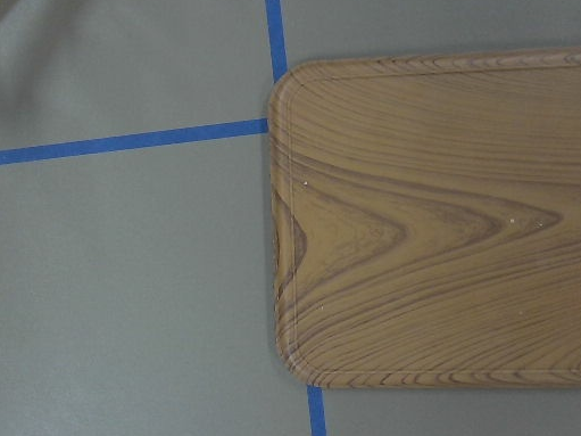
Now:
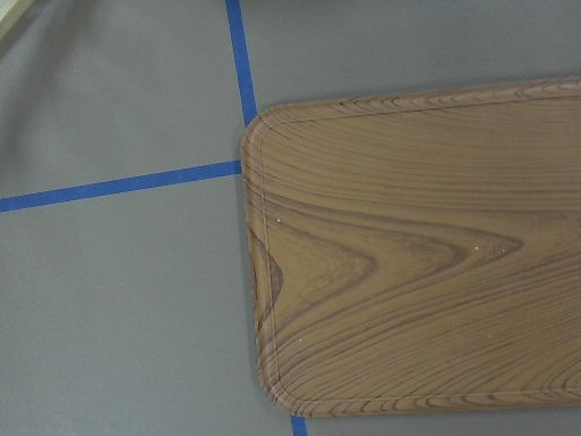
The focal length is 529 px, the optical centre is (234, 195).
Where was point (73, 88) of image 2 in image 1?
[93, 34]
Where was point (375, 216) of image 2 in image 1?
[408, 183]
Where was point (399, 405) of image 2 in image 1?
[421, 379]
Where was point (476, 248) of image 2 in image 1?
[512, 221]
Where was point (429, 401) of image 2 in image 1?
[452, 376]
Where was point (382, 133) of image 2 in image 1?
[420, 96]
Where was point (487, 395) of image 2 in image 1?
[513, 373]
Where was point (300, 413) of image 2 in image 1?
[318, 383]
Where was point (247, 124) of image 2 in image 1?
[276, 80]
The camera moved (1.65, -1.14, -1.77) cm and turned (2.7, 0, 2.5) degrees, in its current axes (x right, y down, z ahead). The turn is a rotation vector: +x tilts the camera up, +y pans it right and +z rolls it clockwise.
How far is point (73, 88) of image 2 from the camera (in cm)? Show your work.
Same point in image 1: (93, 34)
Lens distortion: small
Without the rotation = (93, 34) rotated by (-2.7, 0, -2.5) degrees = (89, 67)
Shift in y = 67 − 88 = -21 px
Pixels from centre = 67 − 195 = -128 px
Depth = (focal length × move down − pixels from centre × move ahead) ÷ shift = (529 × (-1.14) − (-128) × (-1.77)) ÷ (-21) = (-603.06 − 226.56) ÷ (-21) = -829.62 ÷ (-21) = 39.5 cm
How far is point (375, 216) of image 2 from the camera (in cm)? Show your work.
Same point in image 1: (408, 183)
Lens distortion: small
Without the rotation = (408, 183) rotated by (-2.7, 0, -2.5) degrees = (408, 200)
Shift in x = 408 − 375 = 33 px
Pixels from centre = 408 − 234 = 174 px
Depth = (focal length × move right − pixels from centre × move ahead) ÷ shift = (529 × 1.65 − 174 × (-1.77)) ÷ 33 = (872.85 − (-307.98)) ÷ 33 = 1180.83 ÷ 33 = 35.8 cm
